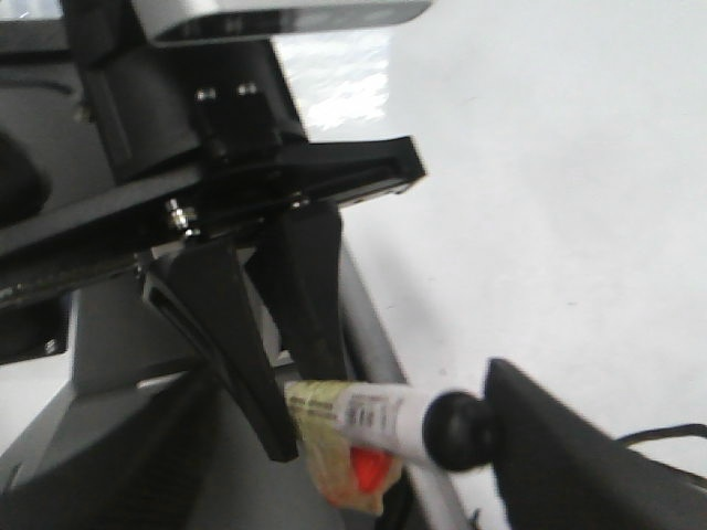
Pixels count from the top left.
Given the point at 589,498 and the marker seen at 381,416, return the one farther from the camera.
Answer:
marker seen at 381,416
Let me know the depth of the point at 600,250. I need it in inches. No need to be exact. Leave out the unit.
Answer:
11
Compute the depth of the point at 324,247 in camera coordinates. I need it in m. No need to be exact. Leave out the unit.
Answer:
0.18
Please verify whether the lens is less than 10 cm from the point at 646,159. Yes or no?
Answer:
no
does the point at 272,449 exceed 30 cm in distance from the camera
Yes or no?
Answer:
no
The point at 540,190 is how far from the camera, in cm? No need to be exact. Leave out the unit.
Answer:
31
